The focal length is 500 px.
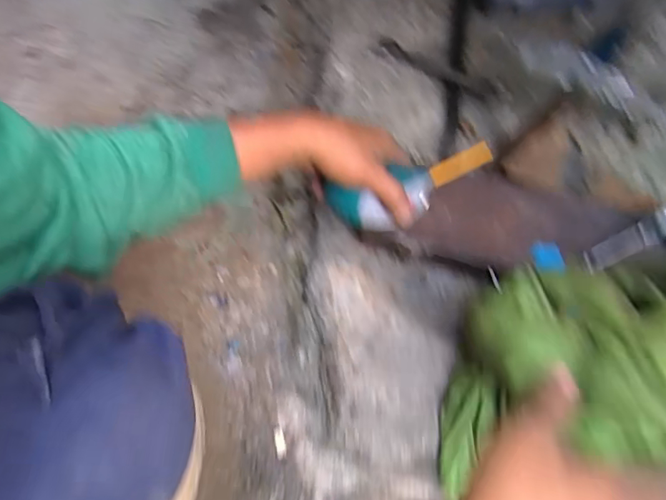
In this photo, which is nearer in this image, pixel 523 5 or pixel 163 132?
pixel 163 132

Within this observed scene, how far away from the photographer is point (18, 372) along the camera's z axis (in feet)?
0.643

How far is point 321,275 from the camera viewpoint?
573mm

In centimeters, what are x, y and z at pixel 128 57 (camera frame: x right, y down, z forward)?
(-31.8, -30.0, 77.2)

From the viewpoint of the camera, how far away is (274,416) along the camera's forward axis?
54.2 cm

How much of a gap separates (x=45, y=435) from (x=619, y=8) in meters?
0.852

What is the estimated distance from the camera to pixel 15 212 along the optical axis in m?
0.305

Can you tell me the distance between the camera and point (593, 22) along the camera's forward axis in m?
0.738

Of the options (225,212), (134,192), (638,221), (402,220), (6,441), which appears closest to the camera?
(6,441)

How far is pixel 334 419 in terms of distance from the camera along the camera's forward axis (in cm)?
51.7

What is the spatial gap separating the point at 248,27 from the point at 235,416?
581mm

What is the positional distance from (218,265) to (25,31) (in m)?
0.562

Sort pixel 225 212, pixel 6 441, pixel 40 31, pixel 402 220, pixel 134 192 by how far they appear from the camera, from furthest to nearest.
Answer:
1. pixel 40 31
2. pixel 225 212
3. pixel 402 220
4. pixel 134 192
5. pixel 6 441

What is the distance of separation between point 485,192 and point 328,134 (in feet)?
0.725

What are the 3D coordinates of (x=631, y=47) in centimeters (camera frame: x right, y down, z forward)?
(41.4, -28.0, 68.8)

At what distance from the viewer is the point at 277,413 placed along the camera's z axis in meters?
0.543

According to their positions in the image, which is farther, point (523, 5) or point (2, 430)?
point (523, 5)

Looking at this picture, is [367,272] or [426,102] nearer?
[367,272]

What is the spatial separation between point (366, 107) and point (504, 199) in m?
0.236

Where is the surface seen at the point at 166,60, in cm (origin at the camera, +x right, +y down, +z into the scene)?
(-25.5, -29.0, 76.1)

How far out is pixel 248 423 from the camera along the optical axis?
544mm

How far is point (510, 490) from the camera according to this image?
0.840 ft

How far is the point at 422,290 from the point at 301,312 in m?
0.144
